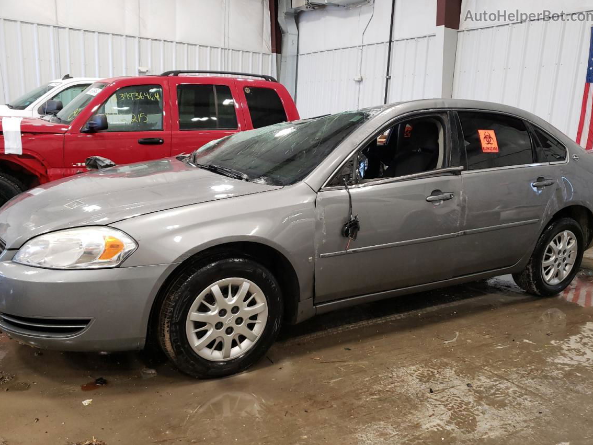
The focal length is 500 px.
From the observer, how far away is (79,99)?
5.15 metres

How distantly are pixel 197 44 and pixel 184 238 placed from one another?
400 inches

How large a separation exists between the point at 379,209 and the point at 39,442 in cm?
199

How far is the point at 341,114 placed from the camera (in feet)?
10.8

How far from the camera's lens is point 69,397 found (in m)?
2.38

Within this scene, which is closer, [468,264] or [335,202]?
[335,202]

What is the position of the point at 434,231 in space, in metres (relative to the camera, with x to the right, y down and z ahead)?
(0.85, 0.06, 3.07)

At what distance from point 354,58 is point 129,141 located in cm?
703

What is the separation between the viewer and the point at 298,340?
3090mm

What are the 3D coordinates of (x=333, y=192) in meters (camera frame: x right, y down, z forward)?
(0.21, -0.17, 2.73)

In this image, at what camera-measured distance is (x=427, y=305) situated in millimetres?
3736

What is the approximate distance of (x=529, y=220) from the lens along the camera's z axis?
3495mm

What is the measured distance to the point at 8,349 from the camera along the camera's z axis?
2826mm

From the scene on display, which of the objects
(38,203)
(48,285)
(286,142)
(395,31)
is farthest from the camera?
(395,31)

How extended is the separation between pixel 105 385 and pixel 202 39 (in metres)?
10.4

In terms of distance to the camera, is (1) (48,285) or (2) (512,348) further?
(2) (512,348)

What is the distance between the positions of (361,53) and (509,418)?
367 inches

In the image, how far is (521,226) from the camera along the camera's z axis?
136 inches

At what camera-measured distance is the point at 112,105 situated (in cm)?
494

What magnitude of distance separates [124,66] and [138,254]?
9.49m

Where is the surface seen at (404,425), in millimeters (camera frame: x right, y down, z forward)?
(493, 928, 2259)

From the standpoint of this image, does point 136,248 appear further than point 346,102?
No

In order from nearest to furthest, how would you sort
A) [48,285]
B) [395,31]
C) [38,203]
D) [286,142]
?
[48,285] → [38,203] → [286,142] → [395,31]
